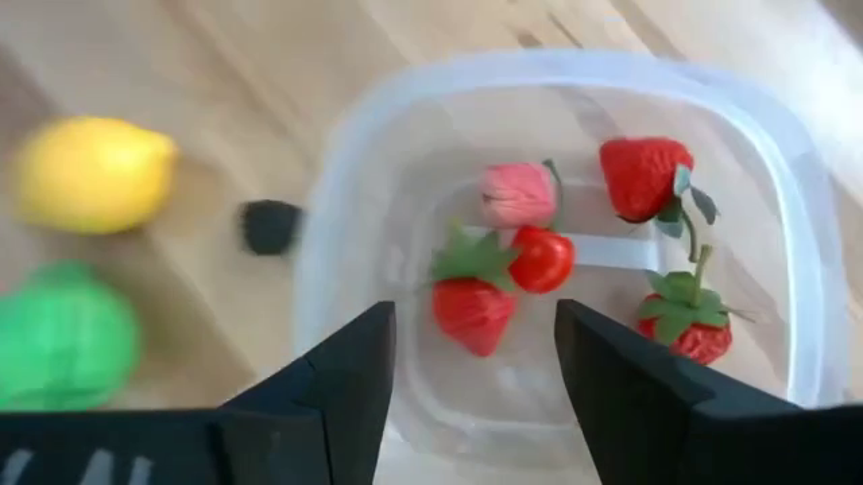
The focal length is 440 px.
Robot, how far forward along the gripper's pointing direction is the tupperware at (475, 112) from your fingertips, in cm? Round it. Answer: about 10 centimeters
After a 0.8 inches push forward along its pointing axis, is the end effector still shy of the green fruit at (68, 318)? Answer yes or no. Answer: yes
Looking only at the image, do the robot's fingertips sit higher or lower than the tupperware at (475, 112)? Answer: lower
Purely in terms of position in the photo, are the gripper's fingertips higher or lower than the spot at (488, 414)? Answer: higher
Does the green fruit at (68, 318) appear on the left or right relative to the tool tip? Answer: left
